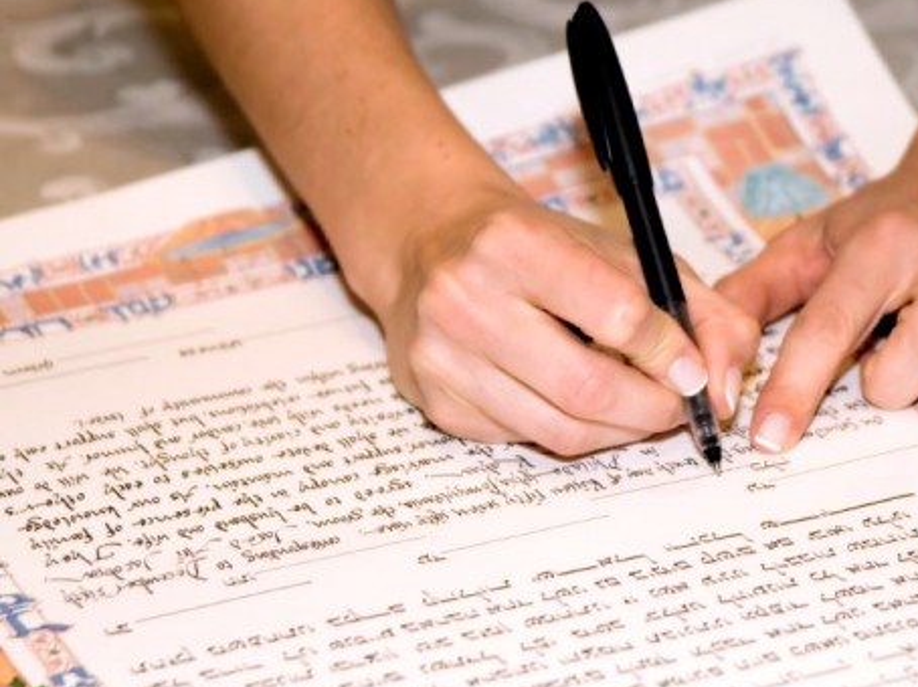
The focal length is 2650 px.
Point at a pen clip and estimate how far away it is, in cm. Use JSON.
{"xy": [587, 77], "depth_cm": 70.1}
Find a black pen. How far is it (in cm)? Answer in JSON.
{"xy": [633, 184], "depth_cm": 70.0}
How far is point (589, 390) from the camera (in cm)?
69.6
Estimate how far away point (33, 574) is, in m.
0.69
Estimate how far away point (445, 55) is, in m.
0.94
